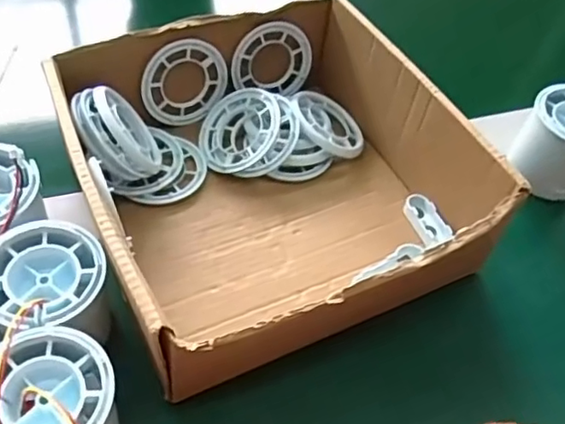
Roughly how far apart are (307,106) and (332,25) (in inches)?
2.21

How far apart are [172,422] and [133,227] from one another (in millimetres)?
111

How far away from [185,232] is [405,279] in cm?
13.5

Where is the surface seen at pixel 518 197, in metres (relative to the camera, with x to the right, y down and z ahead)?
(0.114, -0.007, 0.293)

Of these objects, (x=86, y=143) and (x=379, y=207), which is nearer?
(x=86, y=143)

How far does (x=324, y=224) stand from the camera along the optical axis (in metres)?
0.353

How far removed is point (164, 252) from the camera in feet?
1.062

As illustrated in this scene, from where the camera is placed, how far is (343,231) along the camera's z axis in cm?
35.1

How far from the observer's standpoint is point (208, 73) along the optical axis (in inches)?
15.08

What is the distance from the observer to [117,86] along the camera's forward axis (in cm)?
35.5

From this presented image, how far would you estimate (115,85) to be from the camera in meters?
0.354

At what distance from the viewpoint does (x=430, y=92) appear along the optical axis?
33.2cm

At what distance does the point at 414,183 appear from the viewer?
1.223 feet

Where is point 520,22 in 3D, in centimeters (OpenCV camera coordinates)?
(34.6, -27.6, 88.1)

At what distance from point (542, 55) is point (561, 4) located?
0.075m

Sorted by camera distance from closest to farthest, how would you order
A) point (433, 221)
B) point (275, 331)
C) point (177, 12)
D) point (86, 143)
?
point (275, 331) < point (86, 143) < point (433, 221) < point (177, 12)

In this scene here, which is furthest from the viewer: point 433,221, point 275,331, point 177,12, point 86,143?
point 177,12

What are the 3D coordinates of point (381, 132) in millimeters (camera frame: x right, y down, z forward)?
(64, -52, 386)

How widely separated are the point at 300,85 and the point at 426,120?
0.108 meters

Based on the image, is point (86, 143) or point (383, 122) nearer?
point (86, 143)

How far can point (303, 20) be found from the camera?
0.397m

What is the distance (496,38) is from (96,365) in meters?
0.835
